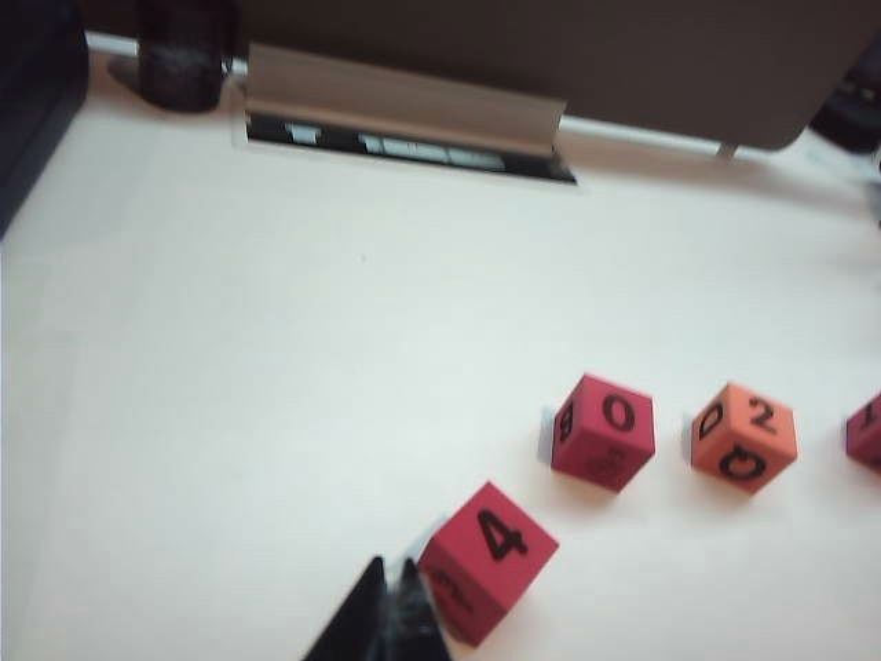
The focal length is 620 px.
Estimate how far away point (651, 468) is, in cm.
45.5
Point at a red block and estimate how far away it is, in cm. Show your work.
Location: (482, 561)
Endpoints: (441, 528), (518, 598)
Apparent size = sqrt((518 - 441)^2 + (598 - 528)^2) = 104 px
Physical size ≈ 4.9 cm
Depth = focal length * physical size / apparent size = 620 * 4.9 / 104 = 29.2 cm
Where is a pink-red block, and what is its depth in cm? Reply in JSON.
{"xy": [858, 434], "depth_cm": 53.4}
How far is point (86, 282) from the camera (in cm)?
42.5
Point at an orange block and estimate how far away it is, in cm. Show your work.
Location: (745, 433)
Endpoints: (727, 480), (764, 397)
Apparent size = sqrt((764 - 727)^2 + (480 - 397)^2) = 91 px
Physical size ≈ 6.7 cm
Depth = focal length * physical size / apparent size = 620 * 6.7 / 91 = 45.6 cm
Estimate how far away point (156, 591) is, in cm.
30.4
